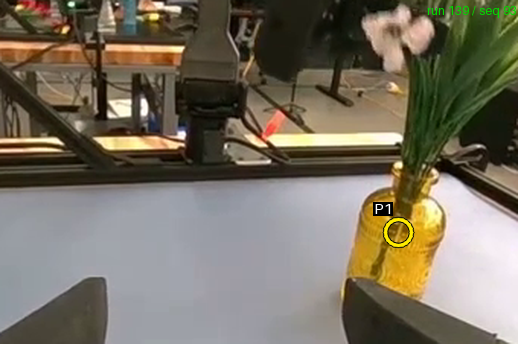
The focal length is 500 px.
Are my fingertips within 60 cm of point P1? yes
